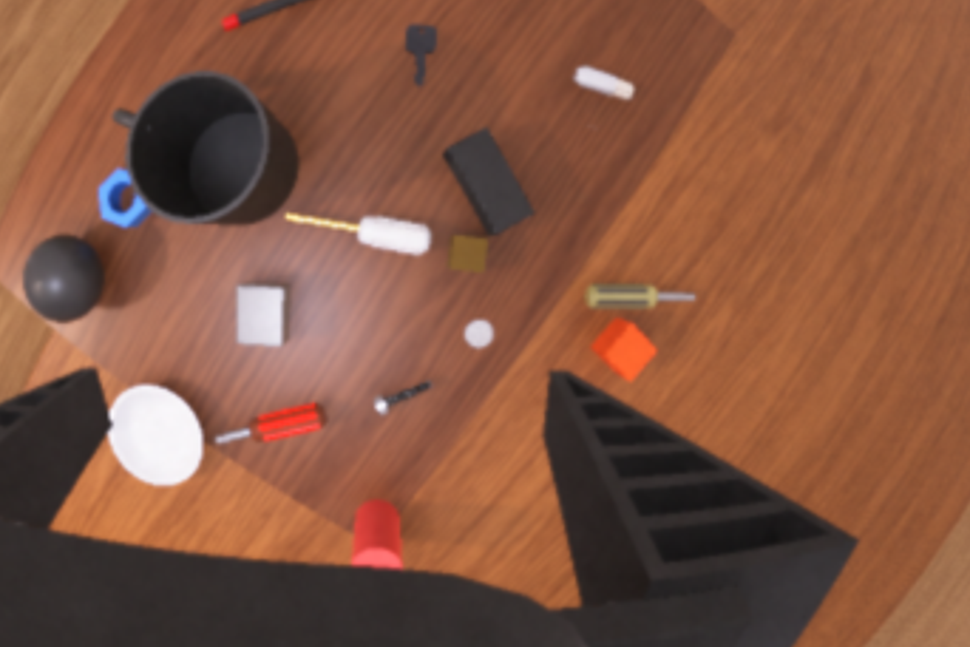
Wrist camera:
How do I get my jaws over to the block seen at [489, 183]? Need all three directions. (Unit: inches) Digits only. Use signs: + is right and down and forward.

(+3, +0, +11)

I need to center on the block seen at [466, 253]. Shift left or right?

right

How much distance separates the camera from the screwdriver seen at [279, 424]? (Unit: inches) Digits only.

15

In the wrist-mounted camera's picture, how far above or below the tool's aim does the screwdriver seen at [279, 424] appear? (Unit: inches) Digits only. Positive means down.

+6

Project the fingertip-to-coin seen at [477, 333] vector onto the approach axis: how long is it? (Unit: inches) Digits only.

11

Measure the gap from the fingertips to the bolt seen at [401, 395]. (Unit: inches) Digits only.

12

